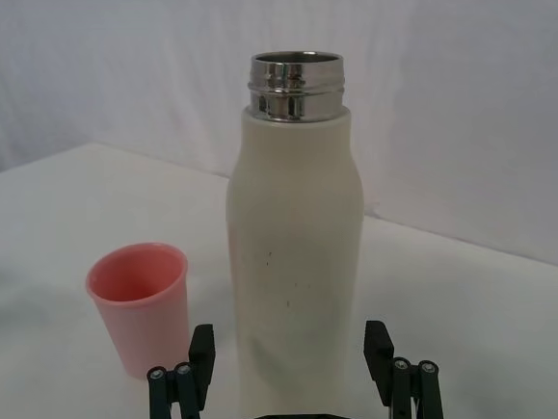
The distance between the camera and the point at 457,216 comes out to 16.7 inches.
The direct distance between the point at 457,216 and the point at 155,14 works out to 18.8 inches.
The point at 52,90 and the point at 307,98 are 30.8 inches apart.
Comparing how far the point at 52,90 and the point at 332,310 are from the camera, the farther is the point at 52,90.
